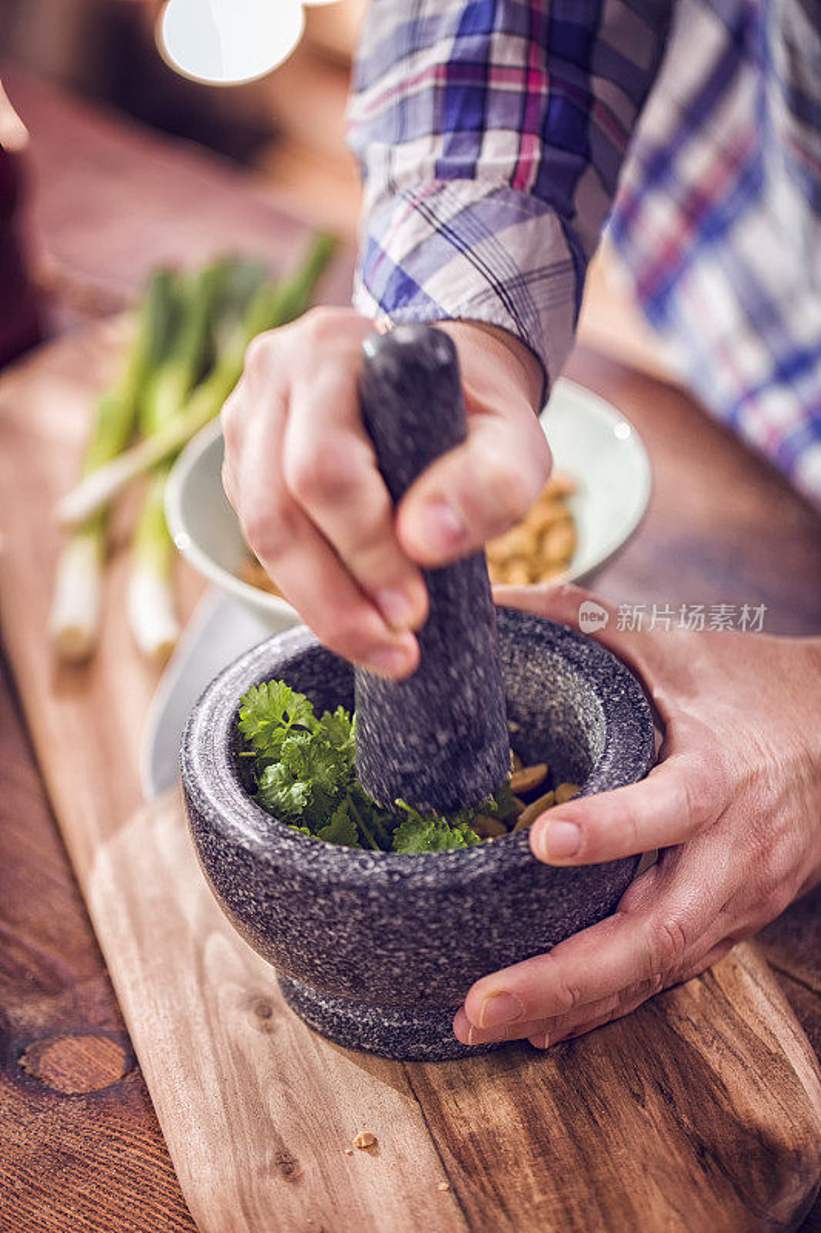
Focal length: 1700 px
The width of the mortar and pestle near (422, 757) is 0.122 meters.
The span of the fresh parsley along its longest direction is 0.074 meters.
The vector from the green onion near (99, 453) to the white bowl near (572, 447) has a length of 0.210 meters.
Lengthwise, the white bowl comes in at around 0.179 meters.
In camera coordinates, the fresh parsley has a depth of 0.484 meters.
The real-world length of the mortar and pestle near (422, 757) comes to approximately 0.195 meters.
